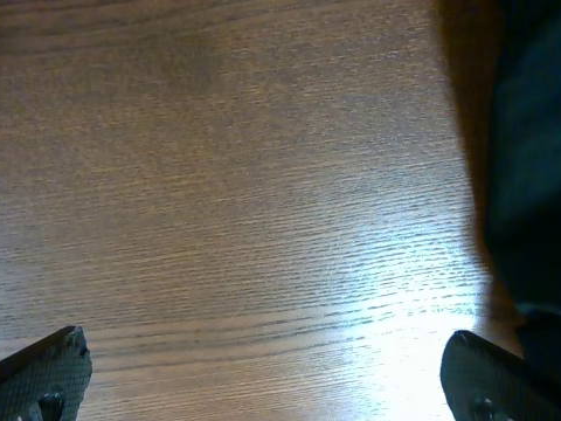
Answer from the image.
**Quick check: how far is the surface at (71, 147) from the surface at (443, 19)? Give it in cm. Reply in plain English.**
About 17.6 centimeters.

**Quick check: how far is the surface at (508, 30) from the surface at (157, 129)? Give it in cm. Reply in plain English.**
About 15.9 centimeters.

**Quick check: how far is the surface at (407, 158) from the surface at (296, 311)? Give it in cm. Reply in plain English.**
About 9.8 centimeters.

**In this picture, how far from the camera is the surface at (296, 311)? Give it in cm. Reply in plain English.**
The camera is 20.7 centimeters from the surface at (296, 311).

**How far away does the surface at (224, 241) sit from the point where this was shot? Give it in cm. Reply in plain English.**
Close to 19.0 centimeters.

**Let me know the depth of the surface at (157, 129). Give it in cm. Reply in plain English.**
Approximately 17.1 centimeters.

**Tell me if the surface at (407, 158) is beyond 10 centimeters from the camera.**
yes

